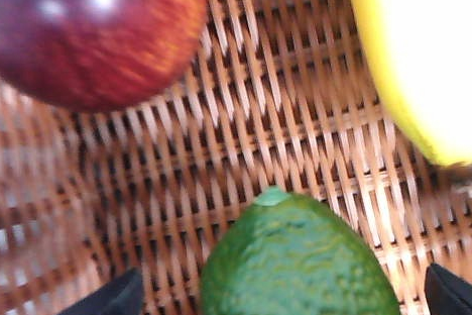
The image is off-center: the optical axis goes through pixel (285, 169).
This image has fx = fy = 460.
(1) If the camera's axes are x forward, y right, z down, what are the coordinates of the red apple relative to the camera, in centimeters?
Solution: (10.1, -4.5, -3.4)
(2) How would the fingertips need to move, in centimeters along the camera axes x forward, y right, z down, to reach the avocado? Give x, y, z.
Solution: (-2.1, 0.3, 0.3)
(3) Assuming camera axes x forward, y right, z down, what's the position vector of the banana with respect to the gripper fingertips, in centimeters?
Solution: (-0.5, 3.7, -6.3)
